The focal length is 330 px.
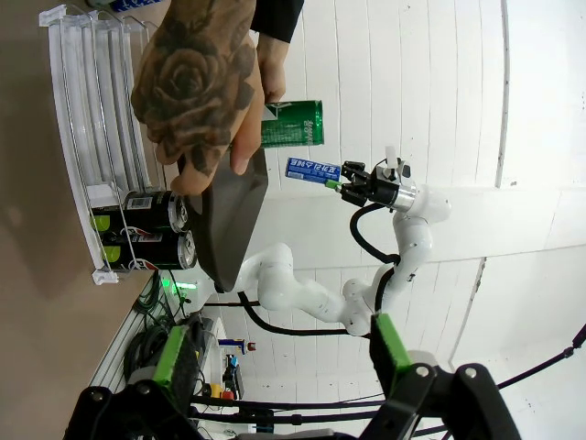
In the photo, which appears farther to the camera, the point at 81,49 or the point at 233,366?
the point at 233,366

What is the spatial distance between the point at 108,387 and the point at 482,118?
236.4cm

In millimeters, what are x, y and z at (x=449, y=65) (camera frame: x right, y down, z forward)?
(988, -987, 1747)

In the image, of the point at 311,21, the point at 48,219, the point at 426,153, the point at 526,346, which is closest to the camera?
the point at 48,219

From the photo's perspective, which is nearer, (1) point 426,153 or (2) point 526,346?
(1) point 426,153

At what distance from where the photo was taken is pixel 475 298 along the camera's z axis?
2.505 meters

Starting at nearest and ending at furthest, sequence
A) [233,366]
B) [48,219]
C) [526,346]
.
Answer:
[48,219] < [233,366] < [526,346]

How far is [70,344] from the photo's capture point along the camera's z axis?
1.116ft

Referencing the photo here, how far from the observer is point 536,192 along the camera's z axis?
204.5 centimetres

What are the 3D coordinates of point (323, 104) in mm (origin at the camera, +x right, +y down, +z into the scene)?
(191, -704, 1863)

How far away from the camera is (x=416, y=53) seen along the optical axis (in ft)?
5.659

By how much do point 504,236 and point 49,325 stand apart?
2.685 metres

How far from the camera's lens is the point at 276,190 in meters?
2.040

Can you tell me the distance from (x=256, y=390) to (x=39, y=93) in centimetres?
305.7

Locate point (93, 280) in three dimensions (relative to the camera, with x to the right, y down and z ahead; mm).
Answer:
(-284, 81, 414)

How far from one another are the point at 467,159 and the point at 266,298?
1.756 metres

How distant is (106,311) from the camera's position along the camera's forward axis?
1.439 ft

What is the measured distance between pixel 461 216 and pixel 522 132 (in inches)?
31.36

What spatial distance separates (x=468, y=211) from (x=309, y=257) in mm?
1175

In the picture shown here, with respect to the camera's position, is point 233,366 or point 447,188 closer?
point 233,366

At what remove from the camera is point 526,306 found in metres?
2.577

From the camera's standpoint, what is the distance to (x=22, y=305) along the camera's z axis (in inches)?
10.44

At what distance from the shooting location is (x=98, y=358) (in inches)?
15.68
